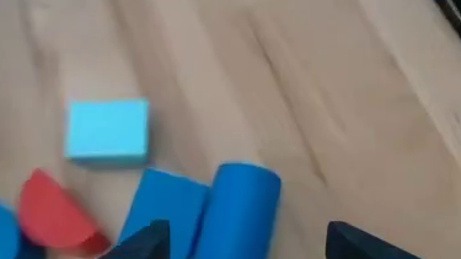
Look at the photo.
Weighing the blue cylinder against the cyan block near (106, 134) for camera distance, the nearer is the blue cylinder.
